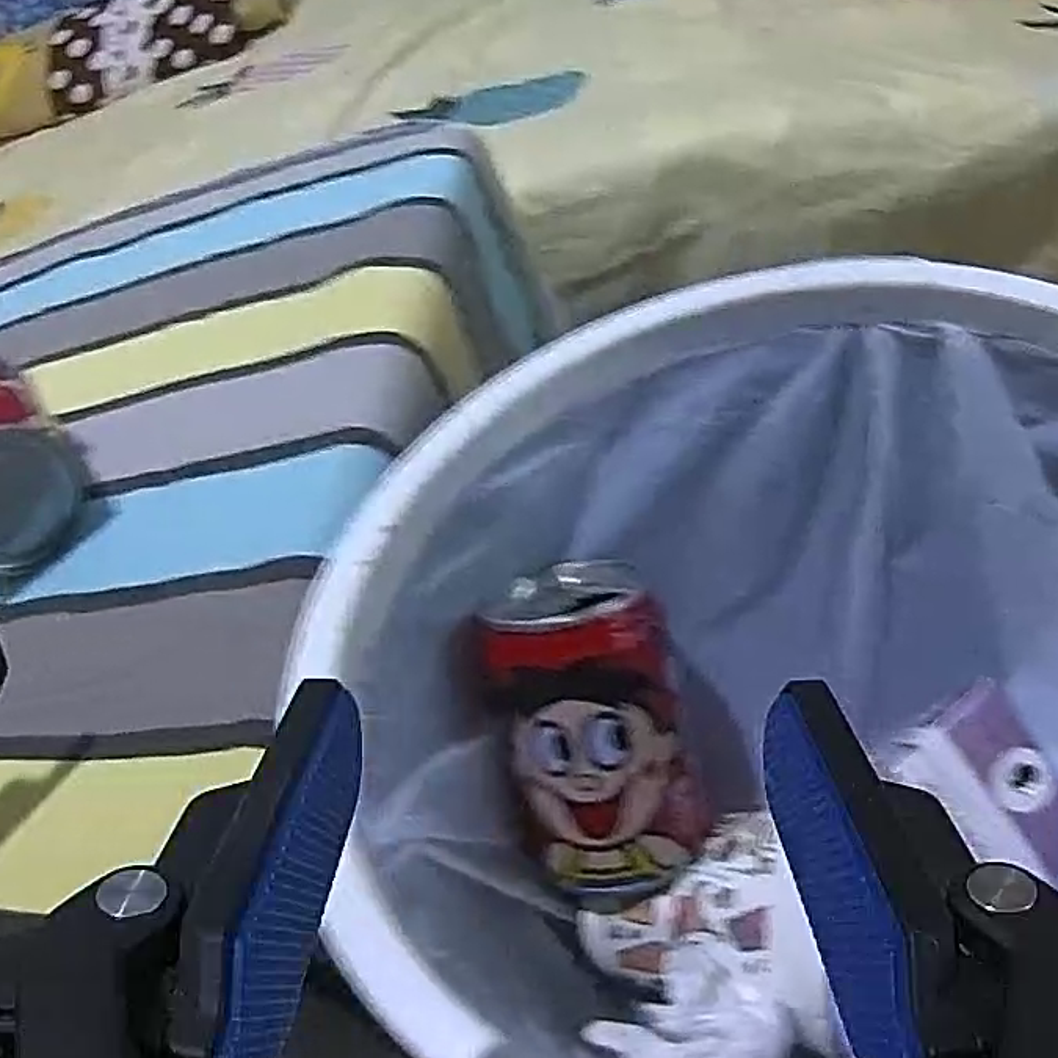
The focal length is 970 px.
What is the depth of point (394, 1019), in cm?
14.3
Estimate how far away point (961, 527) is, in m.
0.28
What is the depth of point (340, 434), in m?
0.29
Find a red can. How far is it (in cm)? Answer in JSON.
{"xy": [572, 641], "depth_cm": 24.8}
